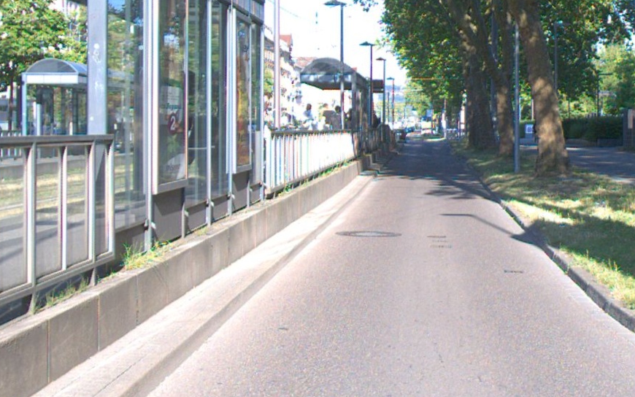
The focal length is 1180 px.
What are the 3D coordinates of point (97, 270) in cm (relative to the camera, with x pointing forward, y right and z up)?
(807, -145, -45)

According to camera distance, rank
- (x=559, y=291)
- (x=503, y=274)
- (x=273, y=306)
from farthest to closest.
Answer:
(x=503, y=274), (x=559, y=291), (x=273, y=306)

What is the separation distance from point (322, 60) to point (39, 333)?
33276 millimetres

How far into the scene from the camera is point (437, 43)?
3041 inches

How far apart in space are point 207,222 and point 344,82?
27.7 m

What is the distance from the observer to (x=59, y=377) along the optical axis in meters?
6.85

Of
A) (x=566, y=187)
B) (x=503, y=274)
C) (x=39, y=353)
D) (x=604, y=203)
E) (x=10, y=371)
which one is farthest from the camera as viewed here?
(x=566, y=187)

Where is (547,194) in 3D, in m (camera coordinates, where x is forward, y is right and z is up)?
(26.28, 5.19, 0.07)

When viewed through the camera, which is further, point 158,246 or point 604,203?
point 604,203

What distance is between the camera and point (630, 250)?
14528mm

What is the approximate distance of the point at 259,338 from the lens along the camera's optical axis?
8.98m

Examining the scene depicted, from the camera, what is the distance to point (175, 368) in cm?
768

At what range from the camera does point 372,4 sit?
77564 mm

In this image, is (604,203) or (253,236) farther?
(604,203)

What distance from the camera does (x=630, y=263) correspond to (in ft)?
43.4

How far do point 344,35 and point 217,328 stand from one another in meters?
25.7

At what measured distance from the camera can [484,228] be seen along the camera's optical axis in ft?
64.2

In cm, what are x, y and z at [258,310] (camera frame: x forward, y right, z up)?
(1037, -50, -92)

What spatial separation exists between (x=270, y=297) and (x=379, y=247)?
5.02 metres

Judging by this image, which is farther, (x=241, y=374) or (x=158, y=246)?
(x=158, y=246)

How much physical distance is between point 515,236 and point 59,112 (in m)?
28.3

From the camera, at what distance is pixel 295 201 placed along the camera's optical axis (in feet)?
61.3

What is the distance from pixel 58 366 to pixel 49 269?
57cm
